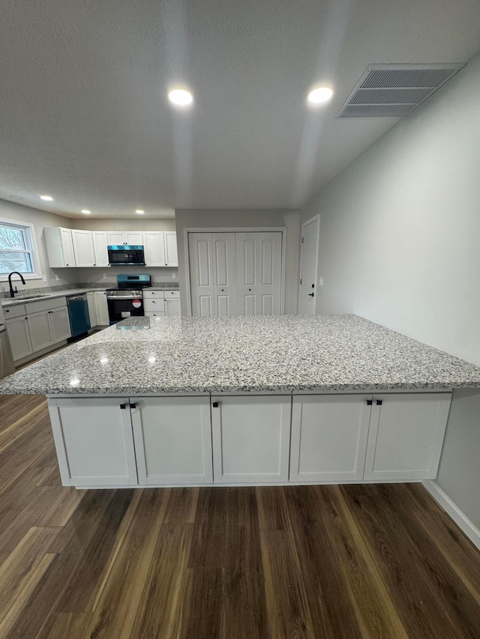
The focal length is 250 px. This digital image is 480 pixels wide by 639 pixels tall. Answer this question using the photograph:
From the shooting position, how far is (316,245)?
352 centimetres

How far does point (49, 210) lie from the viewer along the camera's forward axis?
4.53m

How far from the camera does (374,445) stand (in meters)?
1.45

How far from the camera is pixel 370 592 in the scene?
3.59 feet

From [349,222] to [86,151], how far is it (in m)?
2.50

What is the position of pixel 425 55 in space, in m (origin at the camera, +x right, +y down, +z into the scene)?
(0.89, -1.26, 1.20)

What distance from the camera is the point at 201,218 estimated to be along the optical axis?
4383mm

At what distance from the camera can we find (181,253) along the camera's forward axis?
14.7 ft

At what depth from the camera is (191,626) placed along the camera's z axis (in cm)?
99

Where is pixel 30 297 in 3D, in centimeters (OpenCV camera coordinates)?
(-340, -37, 408)

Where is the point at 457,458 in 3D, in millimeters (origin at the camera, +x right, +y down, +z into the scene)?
(1191, 763, 1375)

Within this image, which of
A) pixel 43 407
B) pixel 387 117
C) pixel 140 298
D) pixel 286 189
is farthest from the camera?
pixel 140 298

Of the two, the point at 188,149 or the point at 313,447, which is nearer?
the point at 313,447

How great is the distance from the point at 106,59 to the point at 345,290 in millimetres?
2477

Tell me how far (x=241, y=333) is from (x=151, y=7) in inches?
63.8

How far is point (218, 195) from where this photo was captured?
3508mm

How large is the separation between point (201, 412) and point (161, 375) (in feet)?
1.12

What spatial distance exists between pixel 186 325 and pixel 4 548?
62.5 inches

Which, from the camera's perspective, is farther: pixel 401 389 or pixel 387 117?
pixel 387 117

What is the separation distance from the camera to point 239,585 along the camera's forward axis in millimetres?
1121

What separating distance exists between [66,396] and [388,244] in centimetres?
235

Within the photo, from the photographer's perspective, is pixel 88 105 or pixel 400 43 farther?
pixel 88 105

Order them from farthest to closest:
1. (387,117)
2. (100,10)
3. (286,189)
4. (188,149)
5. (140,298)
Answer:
(140,298)
(286,189)
(188,149)
(387,117)
(100,10)
